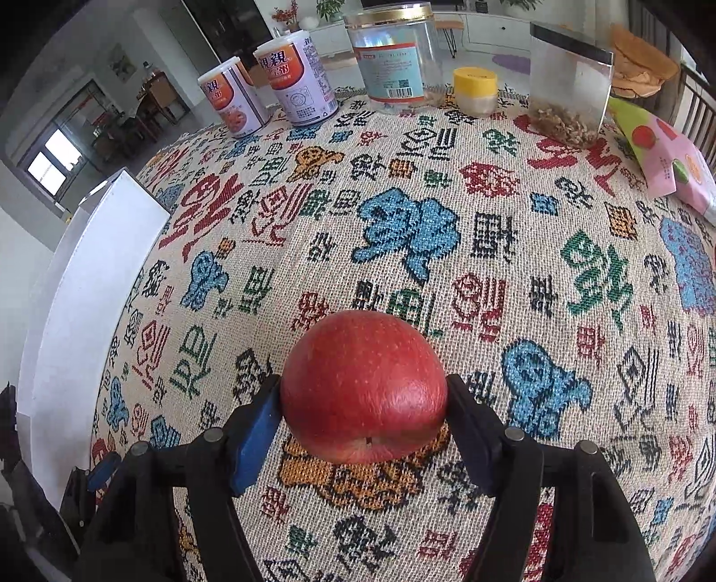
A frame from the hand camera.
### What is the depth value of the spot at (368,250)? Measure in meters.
0.176 m

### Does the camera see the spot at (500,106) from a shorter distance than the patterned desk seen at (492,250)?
no

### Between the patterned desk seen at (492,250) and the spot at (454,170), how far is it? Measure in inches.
3.1 in

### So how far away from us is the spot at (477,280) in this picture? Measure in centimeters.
14.8 cm

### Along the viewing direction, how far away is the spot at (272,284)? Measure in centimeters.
18.4 cm

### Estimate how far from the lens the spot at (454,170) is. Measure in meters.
0.187 m

